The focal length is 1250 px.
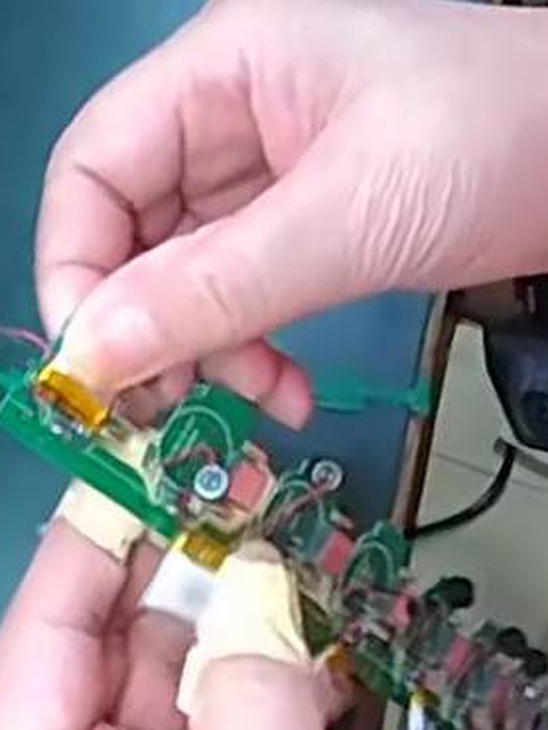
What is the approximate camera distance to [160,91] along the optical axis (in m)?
0.231

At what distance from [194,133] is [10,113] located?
0.624 feet

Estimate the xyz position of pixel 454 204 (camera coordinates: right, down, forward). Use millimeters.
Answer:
(32, -29, 224)

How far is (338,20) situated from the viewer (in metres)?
0.232

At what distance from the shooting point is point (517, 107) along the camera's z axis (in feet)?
0.736

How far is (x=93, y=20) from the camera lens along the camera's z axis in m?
0.422

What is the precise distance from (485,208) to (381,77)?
0.030m

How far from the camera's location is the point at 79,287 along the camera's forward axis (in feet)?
0.784

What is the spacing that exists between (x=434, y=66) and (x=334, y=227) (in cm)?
3.5

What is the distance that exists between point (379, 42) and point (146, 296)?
0.210 ft

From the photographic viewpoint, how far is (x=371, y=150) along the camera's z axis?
0.222 m

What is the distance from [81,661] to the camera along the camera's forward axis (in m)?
0.233

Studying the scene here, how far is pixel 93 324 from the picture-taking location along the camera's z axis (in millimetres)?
225

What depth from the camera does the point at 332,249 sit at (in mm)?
222

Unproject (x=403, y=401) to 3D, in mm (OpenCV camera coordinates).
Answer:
(38, 10, 378)

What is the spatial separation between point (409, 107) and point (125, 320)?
6.4cm

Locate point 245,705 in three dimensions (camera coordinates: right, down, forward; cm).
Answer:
(-0.5, 5.6, 21.9)
